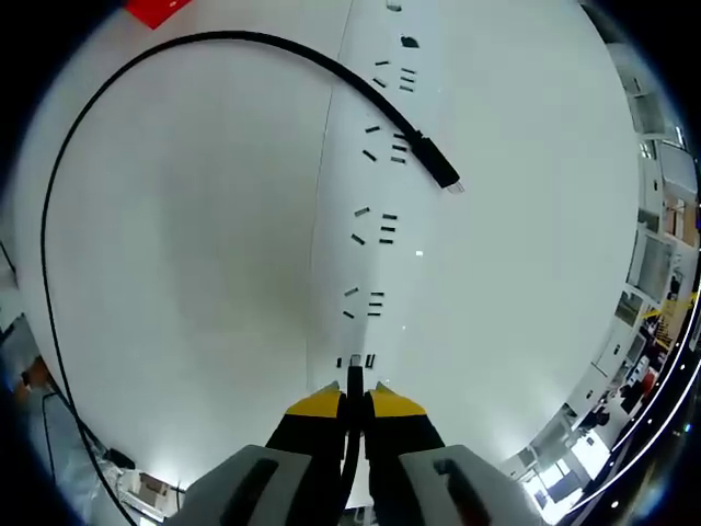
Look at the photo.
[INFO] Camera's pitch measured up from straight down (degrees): 20 deg
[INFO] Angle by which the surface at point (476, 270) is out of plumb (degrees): 90 deg
